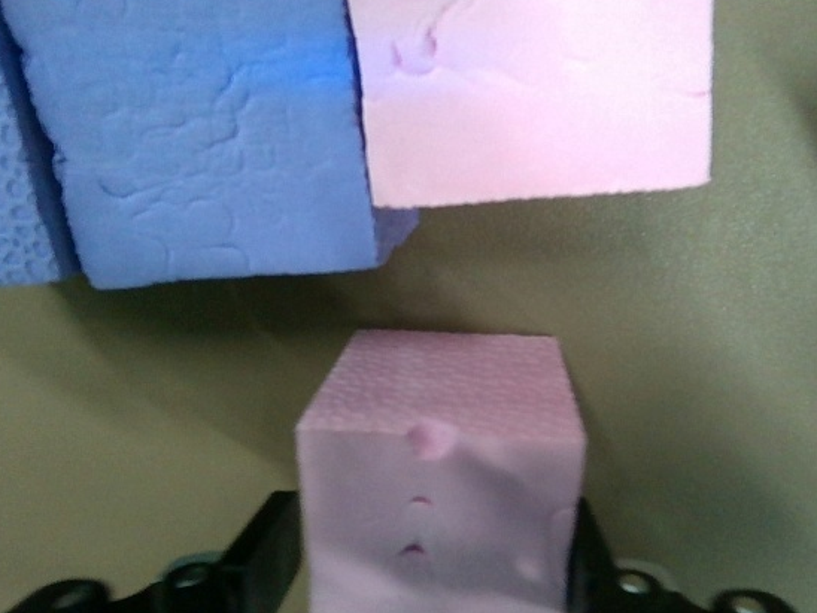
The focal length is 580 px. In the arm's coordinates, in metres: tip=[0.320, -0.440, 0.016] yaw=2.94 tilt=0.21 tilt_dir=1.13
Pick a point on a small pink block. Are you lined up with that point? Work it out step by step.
Small pink block: pixel (439, 506)
Spot straight below the gripper: (429, 536)
Offset right in the image ~ 0.008 m
Offset up in the image ~ 0.033 m
Image right, in the arm's axes = (cos(yaw), sin(yaw)) = (cos(2.94), sin(2.94)) = (-0.980, 0.200)
Image up, in the arm's axes = (-sin(yaw), cos(yaw)) = (-0.200, -0.980)
Move = offset right * image right + offset up * image up = 0.008 * (-0.980, 0.200) + 0.033 * (-0.200, -0.980) = (-0.014, -0.031) m
New position = tip + move = (0.320, -0.440) + (-0.014, -0.031) = (0.306, -0.471) m
Length of the move = sqrt((-0.014)**2 + (-0.031)**2) = 0.034 m
Lined up (within 0.02 m)? 0.034 >= 0.02, so no
